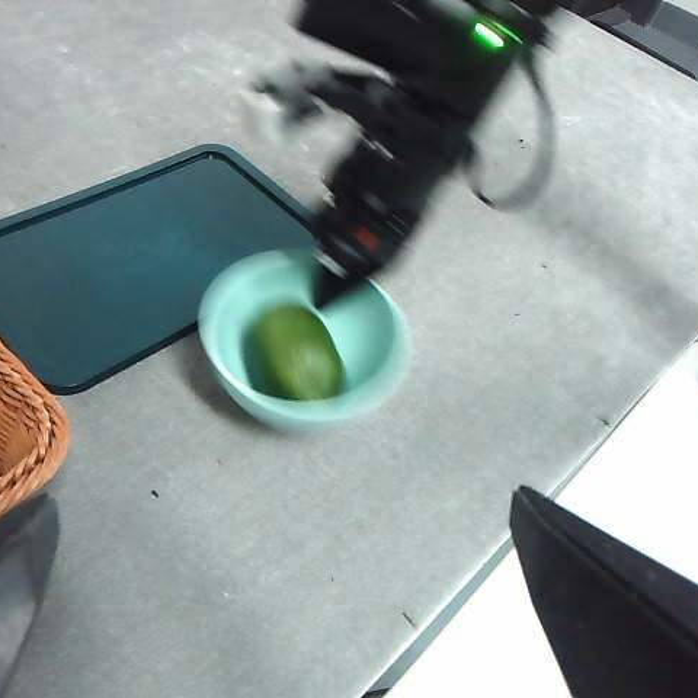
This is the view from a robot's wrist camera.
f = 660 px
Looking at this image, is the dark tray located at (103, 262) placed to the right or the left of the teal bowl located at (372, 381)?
Left
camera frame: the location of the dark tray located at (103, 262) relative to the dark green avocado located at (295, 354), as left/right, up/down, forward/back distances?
Left: 5.5 in / up: 2.6 in / forward: 3.2 in
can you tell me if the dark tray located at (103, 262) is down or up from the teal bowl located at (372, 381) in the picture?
Up
